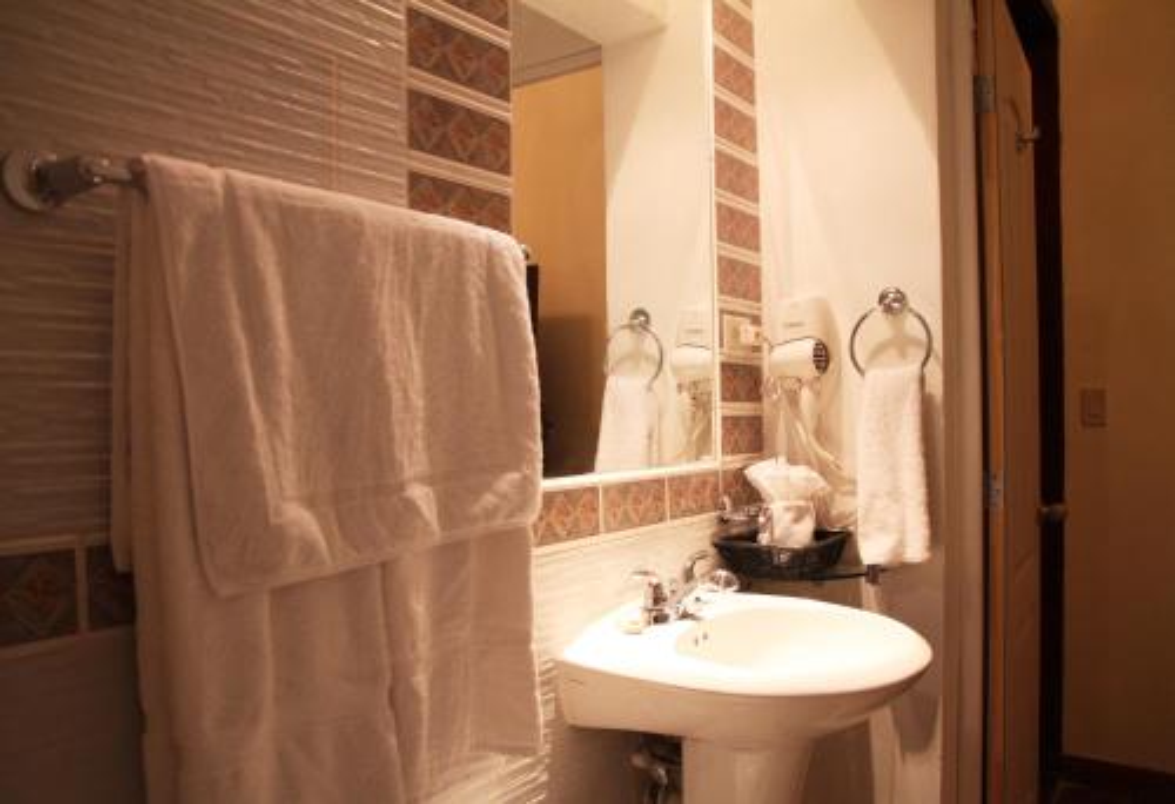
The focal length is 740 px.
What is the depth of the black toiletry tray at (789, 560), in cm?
142.9
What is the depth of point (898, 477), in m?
1.43
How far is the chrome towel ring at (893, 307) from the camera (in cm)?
147.9
